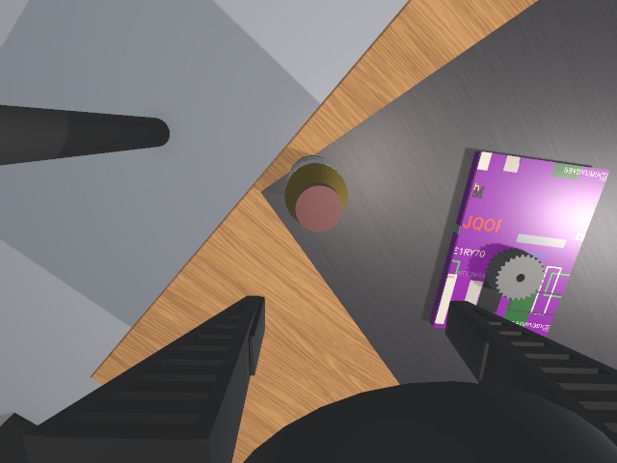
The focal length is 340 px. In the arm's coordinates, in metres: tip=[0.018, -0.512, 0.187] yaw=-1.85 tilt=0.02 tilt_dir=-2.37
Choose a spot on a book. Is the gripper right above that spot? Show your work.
Book: pixel (524, 221)
Where the gripper would land: (328, 222)
Error right in the image ≈ 0.212 m
Error up in the image ≈ -0.019 m
Image right, in the arm's axes = (cos(yaw), sin(yaw)) = (cos(-1.85), sin(-1.85)) = (-0.276, -0.961)
Image up, in the arm's axes = (-sin(yaw), cos(yaw)) = (0.961, -0.276)
Move = error right × image right + error up × image up = 0.212 × (-0.276, -0.961) + (-0.019) × (0.961, -0.276) = (-0.077, -0.198) m
Goal = tip + move = (0.018, -0.512) + (-0.077, -0.198) = (-0.059, -0.710) m
Length of the move = √((-0.077)² + (-0.198)²) = 0.212 m
Lined up (within 0.02 m)? 0.212 ≥ 0.02, so no
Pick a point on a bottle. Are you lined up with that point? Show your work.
Bottle: pixel (317, 196)
Where the gripper would land: (328, 222)
Error right in the image ≈ -0.010 m
Error up in the image ≈ 0.025 m
Image right, in the arm's axes = (cos(yaw), sin(yaw)) = (cos(-1.85), sin(-1.85)) = (-0.276, -0.961)
Image up, in the arm's axes = (-sin(yaw), cos(yaw)) = (0.961, -0.276)
Move = error right × image right + error up × image up = -0.010 × (-0.276, -0.961) + 0.025 × (0.961, -0.276) = (0.027, 0.003) m
Goal = tip + move = (0.018, -0.512) + (0.027, 0.003) = (0.045, -0.509) m
Length of the move = √(0.027² + 0.003²) = 0.027 m
Lined up (within 0.02 m)? 0.027 ≥ 0.02, so no
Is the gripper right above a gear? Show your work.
Gear: pixel (515, 273)
Where the gripper would land: (328, 222)
Error right in the image ≈ 0.198 m
Error up in the image ≈ -0.069 m
Image right, in the arm's axes = (cos(yaw), sin(yaw)) = (cos(-1.85), sin(-1.85)) = (-0.276, -0.961)
Image up, in the arm's axes = (-sin(yaw), cos(yaw)) = (0.961, -0.276)
Move = error right × image right + error up × image up = 0.198 × (-0.276, -0.961) + (-0.069) × (0.961, -0.276) = (-0.121, -0.171) m
Goal = tip + move = (0.018, -0.512) + (-0.121, -0.171) = (-0.103, -0.683) m
Length of the move = √((-0.121)² + (-0.171)²) = 0.209 m
Lined up (within 0.02 m)? 0.209 ≥ 0.02, so no
